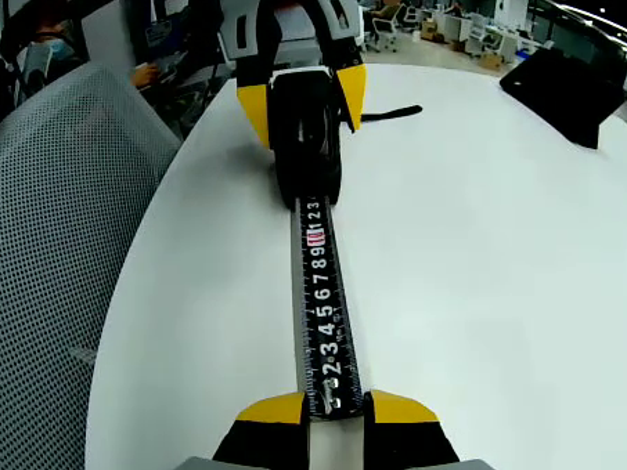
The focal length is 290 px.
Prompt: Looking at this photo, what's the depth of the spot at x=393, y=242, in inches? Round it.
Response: 7 in.

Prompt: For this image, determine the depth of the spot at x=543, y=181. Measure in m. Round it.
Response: 0.21 m.

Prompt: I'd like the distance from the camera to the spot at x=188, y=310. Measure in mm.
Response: 160 mm.

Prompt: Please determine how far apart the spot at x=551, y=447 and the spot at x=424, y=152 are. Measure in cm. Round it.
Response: 25 cm.

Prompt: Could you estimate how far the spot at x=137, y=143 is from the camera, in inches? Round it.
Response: 11 in.

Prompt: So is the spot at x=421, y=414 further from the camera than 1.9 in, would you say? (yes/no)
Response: Yes.

